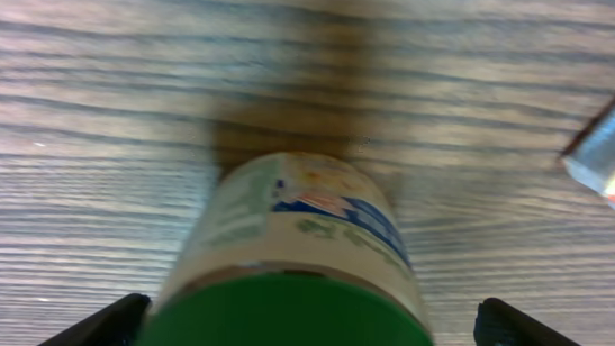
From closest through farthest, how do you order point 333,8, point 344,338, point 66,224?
point 344,338, point 333,8, point 66,224

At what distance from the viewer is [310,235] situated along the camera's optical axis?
0.079 meters

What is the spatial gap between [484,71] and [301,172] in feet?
0.206

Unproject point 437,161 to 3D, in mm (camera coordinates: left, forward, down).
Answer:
(-44, 122, -4)

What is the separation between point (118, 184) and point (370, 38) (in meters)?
0.097

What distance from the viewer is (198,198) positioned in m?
0.130

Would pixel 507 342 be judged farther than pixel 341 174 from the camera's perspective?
No

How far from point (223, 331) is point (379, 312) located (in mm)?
29

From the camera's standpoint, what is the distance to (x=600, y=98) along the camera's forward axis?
111 millimetres

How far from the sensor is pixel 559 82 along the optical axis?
0.359 ft

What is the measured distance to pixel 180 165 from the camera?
0.410 ft

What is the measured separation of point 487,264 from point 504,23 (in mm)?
88

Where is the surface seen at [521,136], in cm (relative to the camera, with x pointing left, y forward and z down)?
(-7.0, 11.7, -1.2)

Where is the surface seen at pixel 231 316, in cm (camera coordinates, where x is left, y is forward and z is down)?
(1.3, 6.3, 2.5)

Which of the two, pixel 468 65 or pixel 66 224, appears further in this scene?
pixel 66 224

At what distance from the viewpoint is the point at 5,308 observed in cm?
15.6

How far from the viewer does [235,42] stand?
0.353ft

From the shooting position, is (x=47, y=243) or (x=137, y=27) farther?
(x=47, y=243)

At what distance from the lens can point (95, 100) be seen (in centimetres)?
11.6

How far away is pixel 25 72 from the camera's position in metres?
0.113

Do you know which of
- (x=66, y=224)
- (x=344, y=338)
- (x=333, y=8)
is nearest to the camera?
(x=344, y=338)

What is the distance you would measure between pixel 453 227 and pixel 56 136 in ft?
0.462

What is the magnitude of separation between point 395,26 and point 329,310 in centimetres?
8.0
